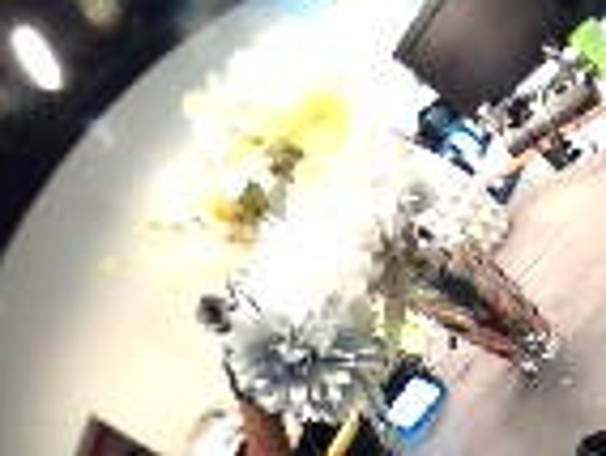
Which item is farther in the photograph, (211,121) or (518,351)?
(518,351)

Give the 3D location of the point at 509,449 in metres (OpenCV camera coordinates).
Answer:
(0.274, 0.284, 0.310)

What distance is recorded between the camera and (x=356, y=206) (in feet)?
0.734

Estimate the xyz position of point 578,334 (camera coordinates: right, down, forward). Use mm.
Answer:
(376, 121, 336)

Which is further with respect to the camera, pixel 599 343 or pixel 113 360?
pixel 113 360

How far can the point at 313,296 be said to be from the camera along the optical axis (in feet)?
0.621

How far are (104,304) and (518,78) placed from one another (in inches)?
124.58

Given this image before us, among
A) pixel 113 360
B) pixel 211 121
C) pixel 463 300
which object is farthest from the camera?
pixel 113 360

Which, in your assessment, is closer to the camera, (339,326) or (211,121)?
(339,326)

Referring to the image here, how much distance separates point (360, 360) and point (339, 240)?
0.262 ft

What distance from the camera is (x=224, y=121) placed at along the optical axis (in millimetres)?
252

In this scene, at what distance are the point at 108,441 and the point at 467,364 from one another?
3.169m

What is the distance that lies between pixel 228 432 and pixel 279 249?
196.2 cm

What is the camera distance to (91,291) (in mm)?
2731

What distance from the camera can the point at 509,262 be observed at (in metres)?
0.638

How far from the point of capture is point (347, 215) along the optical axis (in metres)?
0.223

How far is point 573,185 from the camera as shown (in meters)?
0.583

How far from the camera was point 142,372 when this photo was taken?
2582 millimetres

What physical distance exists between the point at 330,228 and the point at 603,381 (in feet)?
1.197

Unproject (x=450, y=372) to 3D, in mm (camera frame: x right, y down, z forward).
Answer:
(300, 287, 581)

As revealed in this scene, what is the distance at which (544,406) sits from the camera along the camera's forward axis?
0.308 meters

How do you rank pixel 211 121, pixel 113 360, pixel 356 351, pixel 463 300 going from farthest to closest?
pixel 113 360 > pixel 463 300 > pixel 211 121 > pixel 356 351

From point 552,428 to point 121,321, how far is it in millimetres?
3127
